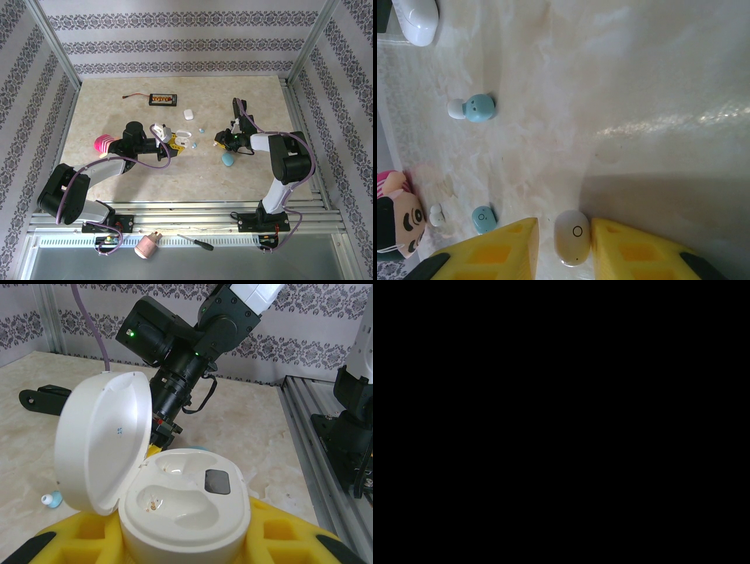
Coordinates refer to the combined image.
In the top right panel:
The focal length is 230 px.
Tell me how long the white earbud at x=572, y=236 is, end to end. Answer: 2.2 cm.
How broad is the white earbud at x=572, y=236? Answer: 1.5 cm.
